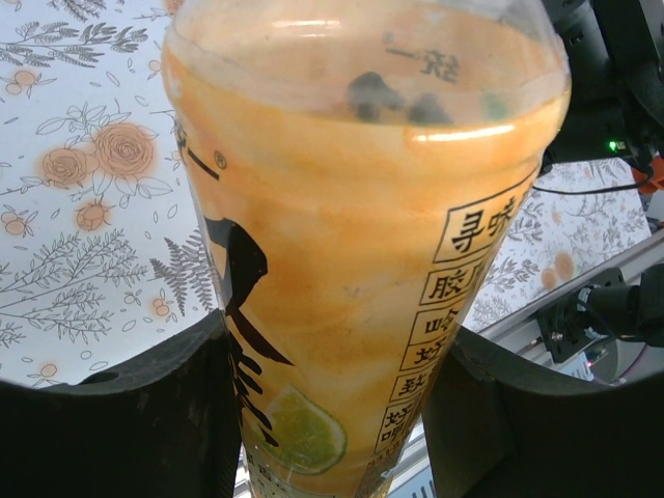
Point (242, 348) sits 8cm from the camera.
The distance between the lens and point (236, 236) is 6cm.
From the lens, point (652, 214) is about 72cm away.
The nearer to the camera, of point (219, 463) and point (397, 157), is point (397, 157).
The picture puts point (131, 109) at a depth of 31cm.
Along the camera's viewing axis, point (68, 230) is 28cm out.
